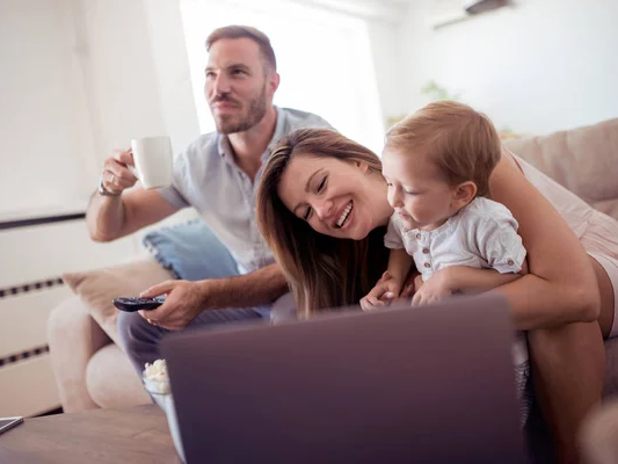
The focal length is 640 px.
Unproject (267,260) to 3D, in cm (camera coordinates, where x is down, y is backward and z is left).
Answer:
(9, -202, 13)

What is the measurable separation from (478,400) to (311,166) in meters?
0.89

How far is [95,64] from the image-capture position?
340 cm

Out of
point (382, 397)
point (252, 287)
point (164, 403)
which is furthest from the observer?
point (252, 287)

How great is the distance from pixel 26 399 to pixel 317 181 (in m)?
2.03

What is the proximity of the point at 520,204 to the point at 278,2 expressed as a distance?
3.66 m

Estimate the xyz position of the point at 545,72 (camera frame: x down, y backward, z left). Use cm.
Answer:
(-131, -518, -194)

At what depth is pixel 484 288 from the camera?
1.07 m

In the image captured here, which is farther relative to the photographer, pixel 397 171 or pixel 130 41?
pixel 130 41

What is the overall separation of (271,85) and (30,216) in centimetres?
141

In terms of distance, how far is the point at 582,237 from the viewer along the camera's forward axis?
1.38m

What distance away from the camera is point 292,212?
4.68 ft

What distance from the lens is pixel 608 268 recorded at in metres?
1.19

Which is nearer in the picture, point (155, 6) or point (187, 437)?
point (187, 437)

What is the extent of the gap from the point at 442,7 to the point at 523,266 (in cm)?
493

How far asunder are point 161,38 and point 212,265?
1.47 metres

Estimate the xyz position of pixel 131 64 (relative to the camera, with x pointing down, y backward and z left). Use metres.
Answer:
(-0.85, -3.24, 0.90)

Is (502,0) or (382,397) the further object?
(502,0)

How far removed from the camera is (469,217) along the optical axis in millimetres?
1089

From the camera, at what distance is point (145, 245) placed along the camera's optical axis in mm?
2380

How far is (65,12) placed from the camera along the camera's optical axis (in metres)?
3.41

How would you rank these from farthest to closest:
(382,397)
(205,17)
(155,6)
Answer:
1. (205,17)
2. (155,6)
3. (382,397)

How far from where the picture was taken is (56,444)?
110 centimetres
